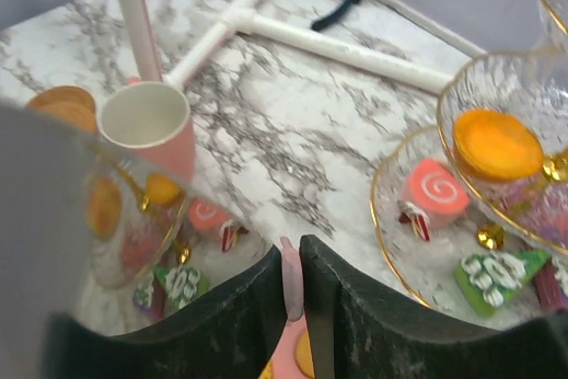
How wide should I open the fingers to get around the small orange sweet at (496, 148)? In centimeters, please. approximately 6.2 cm
How wide should I open the fingers to get around the pink mug? In centimeters, please. approximately 8.9 cm
From the camera, how far is the small orange sweet at (496, 148)? In centimeters, please. approximately 30.0 cm
what depth is the pink mug at
In centimeters, please. approximately 43.0 cm
